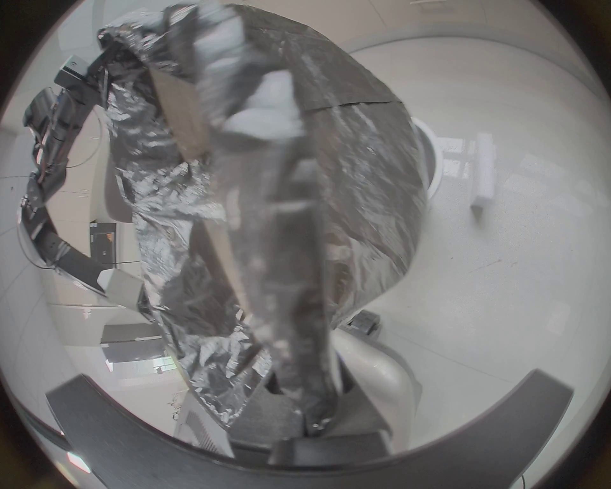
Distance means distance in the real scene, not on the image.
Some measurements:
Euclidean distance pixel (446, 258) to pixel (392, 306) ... 0.209 metres.
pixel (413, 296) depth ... 0.409 metres.
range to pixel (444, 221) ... 0.364 metres.
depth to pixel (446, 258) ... 0.357 metres.
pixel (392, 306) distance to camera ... 0.448 metres.
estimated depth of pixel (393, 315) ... 0.441 metres.
